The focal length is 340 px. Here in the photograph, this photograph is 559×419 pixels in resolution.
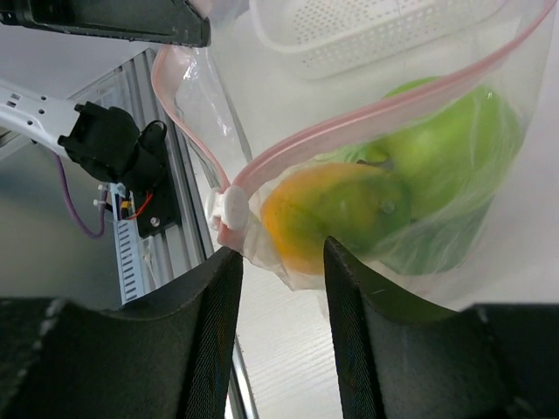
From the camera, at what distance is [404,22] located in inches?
16.22

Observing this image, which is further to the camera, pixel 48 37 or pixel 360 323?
pixel 48 37

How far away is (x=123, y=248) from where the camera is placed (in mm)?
520

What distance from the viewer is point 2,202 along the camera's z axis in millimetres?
671

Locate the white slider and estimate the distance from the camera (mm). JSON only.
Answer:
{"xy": [231, 207], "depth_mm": 131}

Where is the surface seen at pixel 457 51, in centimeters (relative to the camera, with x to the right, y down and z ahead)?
(23.0, -21.2, 44.7)

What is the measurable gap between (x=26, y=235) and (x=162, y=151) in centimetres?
30.9

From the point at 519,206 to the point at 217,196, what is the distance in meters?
0.36

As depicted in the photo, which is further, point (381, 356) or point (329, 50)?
point (329, 50)

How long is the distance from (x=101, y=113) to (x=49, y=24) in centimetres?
29.1

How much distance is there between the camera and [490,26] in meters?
0.44

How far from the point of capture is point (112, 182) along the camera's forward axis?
1.544 ft

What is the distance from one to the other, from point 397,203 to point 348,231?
0.124ft

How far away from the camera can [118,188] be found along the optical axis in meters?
0.57

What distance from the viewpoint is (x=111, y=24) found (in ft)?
0.57

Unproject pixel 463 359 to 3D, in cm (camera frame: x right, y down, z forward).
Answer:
(2.1, 1.7, 3.9)

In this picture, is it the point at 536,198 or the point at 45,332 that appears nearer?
the point at 45,332

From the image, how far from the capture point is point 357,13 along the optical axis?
0.53 metres
